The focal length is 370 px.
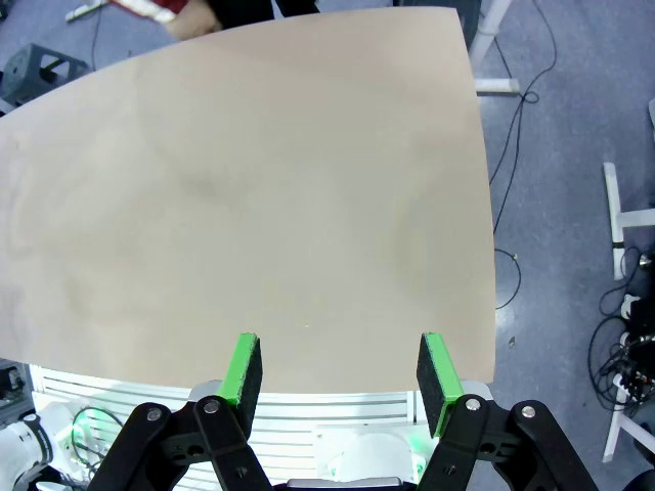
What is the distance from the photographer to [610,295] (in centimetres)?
127.0

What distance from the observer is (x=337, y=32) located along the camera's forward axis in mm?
516

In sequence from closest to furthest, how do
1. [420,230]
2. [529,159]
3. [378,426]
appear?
[420,230]
[378,426]
[529,159]

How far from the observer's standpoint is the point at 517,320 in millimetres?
1337

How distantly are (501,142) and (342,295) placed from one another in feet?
3.843

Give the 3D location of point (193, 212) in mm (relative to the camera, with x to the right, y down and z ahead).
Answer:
(-209, -64, 545)

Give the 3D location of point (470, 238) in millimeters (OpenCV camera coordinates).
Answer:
(197, -21, 495)

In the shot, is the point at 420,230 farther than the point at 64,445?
No

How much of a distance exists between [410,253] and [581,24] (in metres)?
1.752

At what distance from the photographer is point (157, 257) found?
0.554m

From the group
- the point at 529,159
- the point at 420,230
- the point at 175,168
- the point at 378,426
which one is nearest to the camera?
the point at 420,230

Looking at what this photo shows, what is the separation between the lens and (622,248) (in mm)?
1226

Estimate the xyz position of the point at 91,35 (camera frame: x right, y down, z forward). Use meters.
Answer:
(-1.387, -1.275, 1.570)

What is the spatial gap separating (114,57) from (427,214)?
75.68 inches

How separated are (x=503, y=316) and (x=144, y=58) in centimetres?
142.9

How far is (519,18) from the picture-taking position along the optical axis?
1.299 meters

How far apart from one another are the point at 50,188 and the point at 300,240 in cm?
53.3

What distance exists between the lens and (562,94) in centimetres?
128.6

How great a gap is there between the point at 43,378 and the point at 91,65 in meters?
1.682

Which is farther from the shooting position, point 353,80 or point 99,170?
point 99,170

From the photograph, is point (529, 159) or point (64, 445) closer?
point (64, 445)

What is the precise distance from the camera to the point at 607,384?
4.155 ft

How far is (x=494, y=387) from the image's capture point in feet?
4.431
